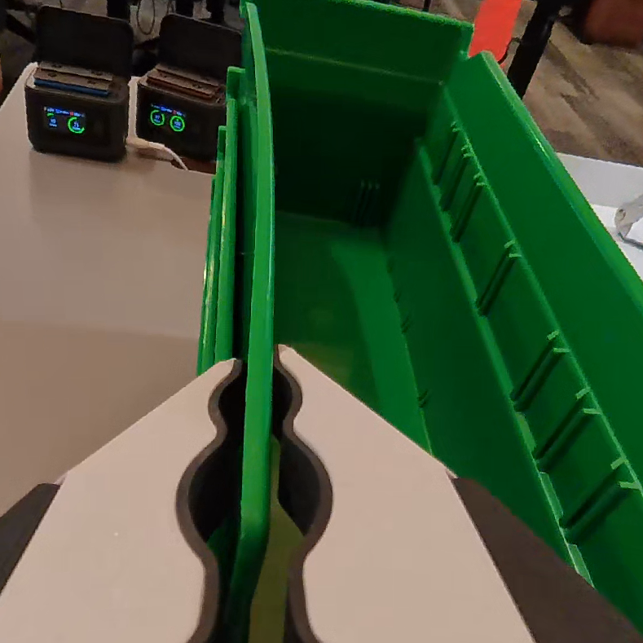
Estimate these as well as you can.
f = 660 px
[request] More than 5.9 cm between the camera and point (289,578)?
[reply] yes
[request] Range to point (559,241)? Use centimeters.
[reply] Maybe 22.3 cm.
[request] Distance of point (316,10) from the lens? Use centimeters.
[reply] About 31.4 cm.
[request] Along the viewing direction, how far away is point (543,92)? Use centimeters.
[reply] About 349.6 cm.
[request] depth of point (240,253)
Use centimeters.
[reply] The camera is 20.3 cm from point (240,253).
